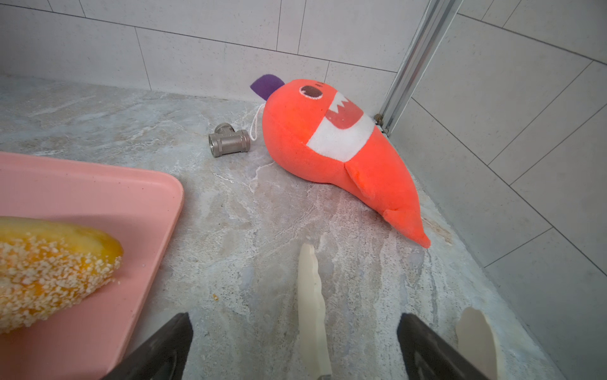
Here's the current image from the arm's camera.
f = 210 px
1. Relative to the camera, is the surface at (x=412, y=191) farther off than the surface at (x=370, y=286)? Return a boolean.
true
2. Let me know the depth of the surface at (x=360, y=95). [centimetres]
43.6 cm
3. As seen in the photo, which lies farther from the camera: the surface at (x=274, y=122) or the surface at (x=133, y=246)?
the surface at (x=274, y=122)
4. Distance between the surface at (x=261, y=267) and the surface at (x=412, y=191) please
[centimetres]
17.1 cm
